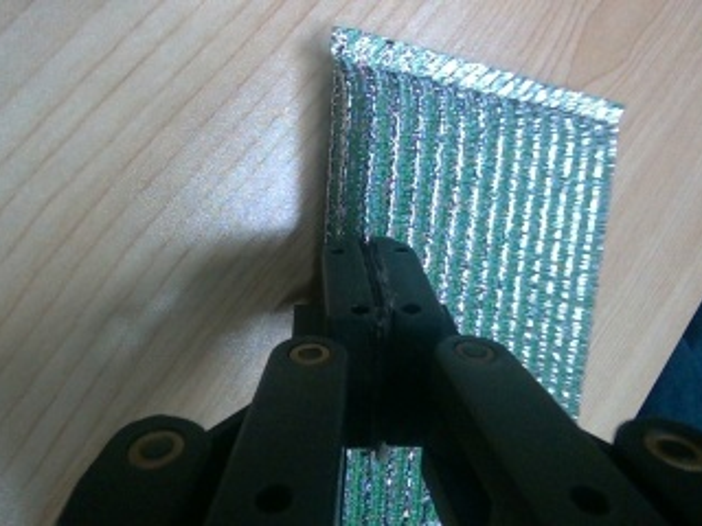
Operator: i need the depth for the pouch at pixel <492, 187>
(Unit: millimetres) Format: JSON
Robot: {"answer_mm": 125}
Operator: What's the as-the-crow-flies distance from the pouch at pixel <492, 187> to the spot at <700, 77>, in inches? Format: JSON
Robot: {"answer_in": 5.3}
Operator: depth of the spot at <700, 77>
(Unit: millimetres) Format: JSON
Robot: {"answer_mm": 195}
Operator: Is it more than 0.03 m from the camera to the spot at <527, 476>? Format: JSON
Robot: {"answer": true}
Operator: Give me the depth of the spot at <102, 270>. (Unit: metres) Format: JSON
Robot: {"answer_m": 0.095}
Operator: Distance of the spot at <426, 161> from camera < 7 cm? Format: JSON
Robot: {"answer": false}
